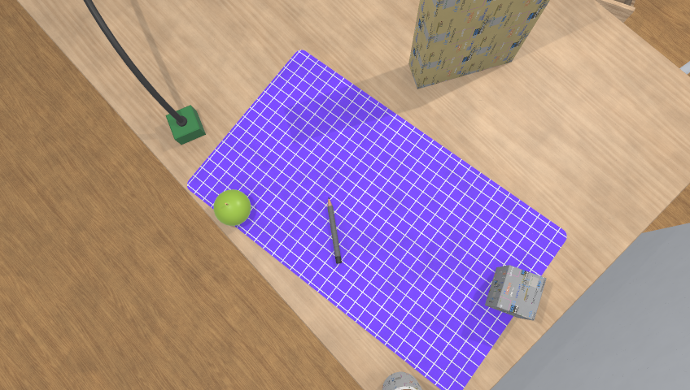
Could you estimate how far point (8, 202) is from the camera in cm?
165.2

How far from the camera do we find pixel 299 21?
0.96 meters

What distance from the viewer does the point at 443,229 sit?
2.834 ft

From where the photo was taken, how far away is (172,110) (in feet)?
2.81

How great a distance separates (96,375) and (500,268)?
53.36 inches

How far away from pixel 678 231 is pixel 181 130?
1.26 m

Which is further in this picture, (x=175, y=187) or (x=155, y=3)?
(x=175, y=187)

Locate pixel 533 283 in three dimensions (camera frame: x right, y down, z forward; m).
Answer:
(0.301, 0.141, 0.759)

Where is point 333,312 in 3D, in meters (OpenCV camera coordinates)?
(-0.021, 0.209, 0.845)

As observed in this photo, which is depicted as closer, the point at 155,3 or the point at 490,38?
the point at 490,38

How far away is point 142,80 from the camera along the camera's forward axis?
79.5 centimetres

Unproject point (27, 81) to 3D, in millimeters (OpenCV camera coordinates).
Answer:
(-1167, -417, 1742)

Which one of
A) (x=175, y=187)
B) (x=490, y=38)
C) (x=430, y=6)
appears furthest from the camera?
(x=175, y=187)

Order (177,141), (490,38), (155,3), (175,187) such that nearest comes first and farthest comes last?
(490,38), (177,141), (155,3), (175,187)

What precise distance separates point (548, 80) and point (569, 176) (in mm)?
193

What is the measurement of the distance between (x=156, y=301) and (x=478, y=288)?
1.13 m

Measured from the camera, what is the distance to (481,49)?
830 mm

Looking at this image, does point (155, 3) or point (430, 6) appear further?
point (155, 3)

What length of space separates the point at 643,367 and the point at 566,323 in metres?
0.47

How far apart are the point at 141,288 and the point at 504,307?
1.24 meters

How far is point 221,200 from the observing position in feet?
2.74

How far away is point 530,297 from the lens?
75.5 cm

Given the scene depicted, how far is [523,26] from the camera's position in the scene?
788 millimetres
